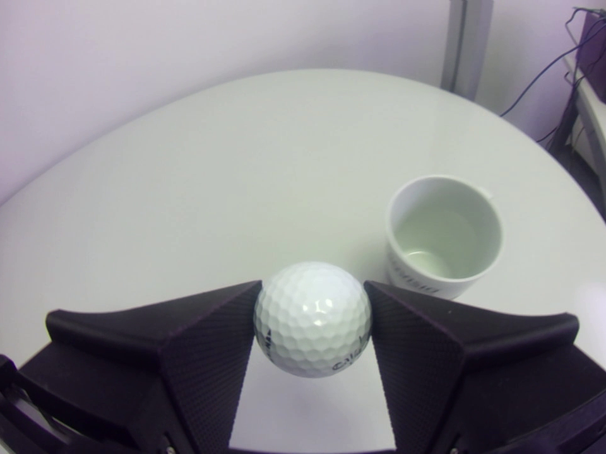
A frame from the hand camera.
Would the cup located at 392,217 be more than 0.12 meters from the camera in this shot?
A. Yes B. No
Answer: A.
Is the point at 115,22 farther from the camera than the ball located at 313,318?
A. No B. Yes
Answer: B.
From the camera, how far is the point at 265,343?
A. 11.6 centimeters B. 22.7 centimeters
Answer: A.
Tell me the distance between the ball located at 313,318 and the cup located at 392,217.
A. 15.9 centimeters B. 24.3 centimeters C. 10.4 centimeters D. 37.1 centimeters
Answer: C.
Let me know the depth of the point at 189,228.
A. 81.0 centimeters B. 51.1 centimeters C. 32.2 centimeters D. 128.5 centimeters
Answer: C.
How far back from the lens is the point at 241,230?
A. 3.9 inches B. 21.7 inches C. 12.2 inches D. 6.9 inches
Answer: C.
